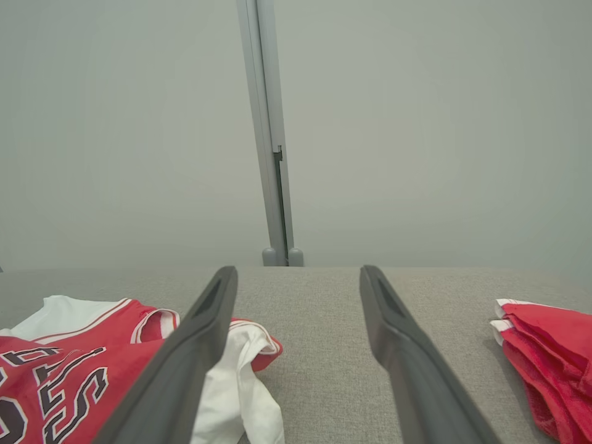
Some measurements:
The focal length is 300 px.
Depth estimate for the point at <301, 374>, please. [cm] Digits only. 27
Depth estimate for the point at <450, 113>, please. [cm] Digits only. 62
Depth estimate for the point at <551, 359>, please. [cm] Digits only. 22
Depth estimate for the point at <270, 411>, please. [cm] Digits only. 20
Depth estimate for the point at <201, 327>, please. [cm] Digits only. 8
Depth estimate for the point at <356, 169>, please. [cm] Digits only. 69
